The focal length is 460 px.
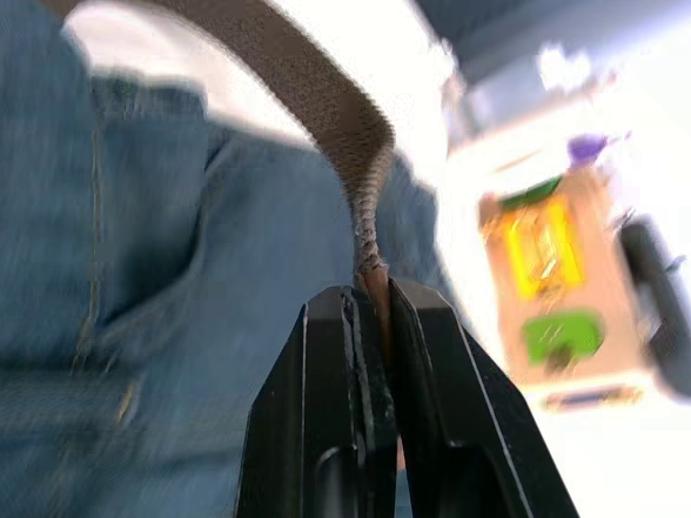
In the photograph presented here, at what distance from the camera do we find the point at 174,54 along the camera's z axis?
0.724 ft

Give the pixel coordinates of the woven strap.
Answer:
(315, 91)

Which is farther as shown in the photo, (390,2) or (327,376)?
(390,2)

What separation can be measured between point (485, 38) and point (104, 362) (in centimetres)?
89.8

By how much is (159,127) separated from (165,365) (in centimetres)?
9.6

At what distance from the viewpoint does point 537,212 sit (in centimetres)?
54.0

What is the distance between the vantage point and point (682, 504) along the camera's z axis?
474 millimetres

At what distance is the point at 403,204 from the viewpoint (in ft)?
1.097

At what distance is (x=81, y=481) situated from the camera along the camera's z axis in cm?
12.9

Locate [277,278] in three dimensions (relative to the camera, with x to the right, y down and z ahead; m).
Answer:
(-0.034, 0.010, 0.233)

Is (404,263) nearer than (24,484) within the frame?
No

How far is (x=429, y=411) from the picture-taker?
0.202ft

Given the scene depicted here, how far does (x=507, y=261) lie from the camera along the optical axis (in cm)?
55.7

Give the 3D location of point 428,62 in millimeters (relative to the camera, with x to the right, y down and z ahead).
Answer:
(108, -256, 602)

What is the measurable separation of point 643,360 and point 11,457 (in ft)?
1.666

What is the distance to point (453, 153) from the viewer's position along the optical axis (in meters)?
0.553

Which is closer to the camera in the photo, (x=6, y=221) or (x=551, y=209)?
(x=6, y=221)

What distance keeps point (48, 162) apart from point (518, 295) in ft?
1.613
